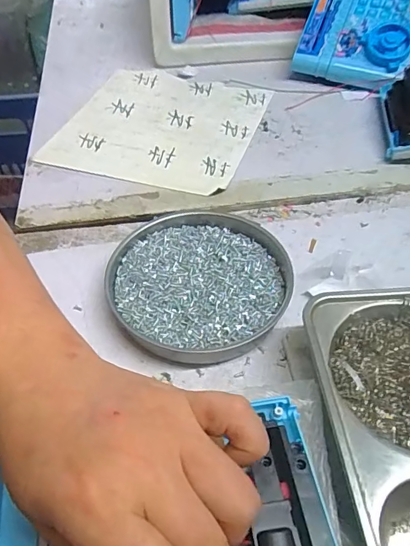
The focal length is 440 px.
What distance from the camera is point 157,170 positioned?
1.475ft

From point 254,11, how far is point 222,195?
370mm

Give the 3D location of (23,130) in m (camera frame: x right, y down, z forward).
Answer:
(-0.469, -0.351, 1.130)

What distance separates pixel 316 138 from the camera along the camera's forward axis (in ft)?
1.591

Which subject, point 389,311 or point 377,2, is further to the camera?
point 377,2

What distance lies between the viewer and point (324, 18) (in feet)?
1.863

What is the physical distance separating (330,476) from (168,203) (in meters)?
0.273

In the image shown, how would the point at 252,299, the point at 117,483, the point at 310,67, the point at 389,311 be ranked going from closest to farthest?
the point at 117,483
the point at 389,311
the point at 252,299
the point at 310,67

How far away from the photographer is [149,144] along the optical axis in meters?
0.478

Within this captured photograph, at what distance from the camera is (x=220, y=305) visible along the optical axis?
1.089ft

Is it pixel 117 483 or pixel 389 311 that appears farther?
pixel 389 311

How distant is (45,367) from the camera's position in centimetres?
19.4

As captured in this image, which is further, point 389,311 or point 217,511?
point 389,311

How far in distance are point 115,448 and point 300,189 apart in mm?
330

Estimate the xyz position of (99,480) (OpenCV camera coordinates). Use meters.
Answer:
(-0.037, 0.073, 0.145)

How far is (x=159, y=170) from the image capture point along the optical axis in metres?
0.450

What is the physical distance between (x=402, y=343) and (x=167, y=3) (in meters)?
0.489

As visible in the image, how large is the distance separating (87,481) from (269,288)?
220 millimetres

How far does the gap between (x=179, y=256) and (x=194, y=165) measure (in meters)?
0.130

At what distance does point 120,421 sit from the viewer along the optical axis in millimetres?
164

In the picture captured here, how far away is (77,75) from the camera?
0.597m

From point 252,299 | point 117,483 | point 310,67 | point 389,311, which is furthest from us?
point 310,67

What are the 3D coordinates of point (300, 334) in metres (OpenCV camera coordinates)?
(0.066, 0.047, 0.317)
